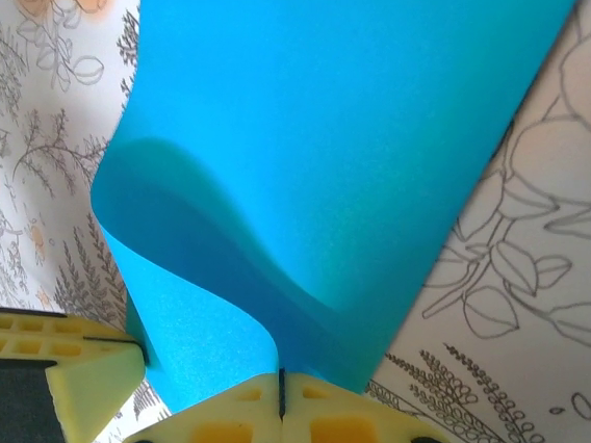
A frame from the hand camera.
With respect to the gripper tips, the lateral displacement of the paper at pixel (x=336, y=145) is 0.011 metres to the right.
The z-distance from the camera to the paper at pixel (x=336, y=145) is 0.079 metres.
